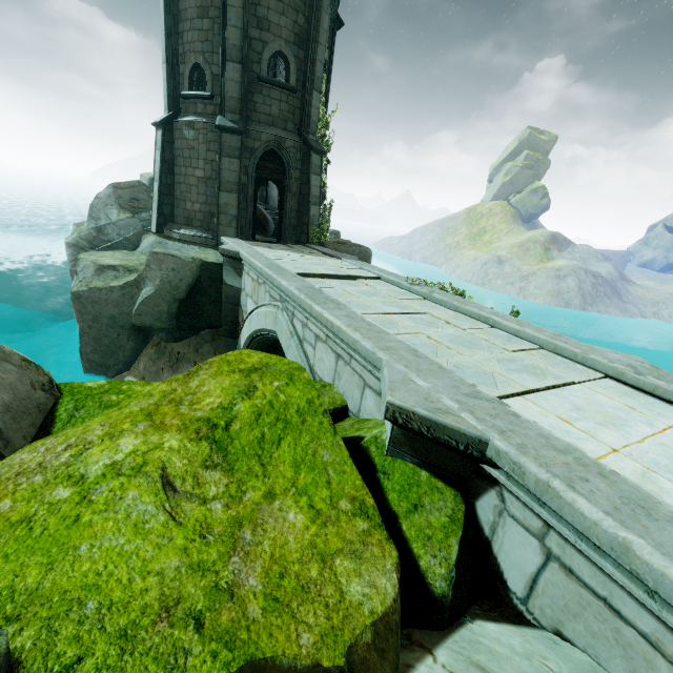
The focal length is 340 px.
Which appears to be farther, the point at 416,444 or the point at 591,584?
the point at 416,444

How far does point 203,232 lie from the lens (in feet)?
44.1

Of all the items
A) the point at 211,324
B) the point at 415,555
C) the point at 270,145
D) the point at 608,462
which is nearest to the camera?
the point at 415,555

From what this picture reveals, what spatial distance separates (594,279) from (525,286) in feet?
25.8

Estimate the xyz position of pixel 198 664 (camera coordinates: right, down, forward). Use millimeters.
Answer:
(-624, 1477, 1518)

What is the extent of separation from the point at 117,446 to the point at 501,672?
2.93 meters

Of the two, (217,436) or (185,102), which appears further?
(185,102)

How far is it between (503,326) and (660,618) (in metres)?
5.05

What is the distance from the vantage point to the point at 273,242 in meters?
14.7

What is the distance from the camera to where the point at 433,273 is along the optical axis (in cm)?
5656

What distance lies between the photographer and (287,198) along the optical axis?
1411 cm

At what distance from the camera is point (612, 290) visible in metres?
40.0

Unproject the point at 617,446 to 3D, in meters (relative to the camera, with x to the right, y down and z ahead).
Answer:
(2.77, 1.08, 3.31)

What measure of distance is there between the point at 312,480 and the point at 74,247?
17.1m

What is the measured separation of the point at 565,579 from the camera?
2.39 m

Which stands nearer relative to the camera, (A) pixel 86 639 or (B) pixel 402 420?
(A) pixel 86 639

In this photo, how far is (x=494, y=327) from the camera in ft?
21.7

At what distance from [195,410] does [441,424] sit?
2.15 m

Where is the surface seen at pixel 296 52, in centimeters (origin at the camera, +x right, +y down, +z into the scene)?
(-151, -1060, 1254)

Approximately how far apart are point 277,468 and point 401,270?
59.3m

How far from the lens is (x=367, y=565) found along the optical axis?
2.29 meters

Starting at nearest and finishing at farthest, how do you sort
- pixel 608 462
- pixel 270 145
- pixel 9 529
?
1. pixel 9 529
2. pixel 608 462
3. pixel 270 145

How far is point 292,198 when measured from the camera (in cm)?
1414
